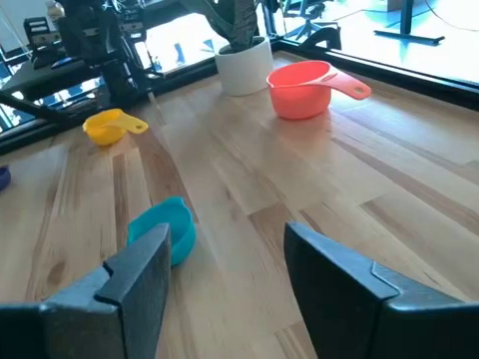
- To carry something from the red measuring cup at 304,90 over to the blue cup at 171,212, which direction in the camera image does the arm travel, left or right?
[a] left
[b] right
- [a]
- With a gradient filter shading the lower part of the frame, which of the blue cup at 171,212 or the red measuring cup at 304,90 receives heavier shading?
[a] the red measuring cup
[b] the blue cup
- [b]
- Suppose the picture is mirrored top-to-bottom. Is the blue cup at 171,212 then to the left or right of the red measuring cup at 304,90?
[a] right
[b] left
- [b]
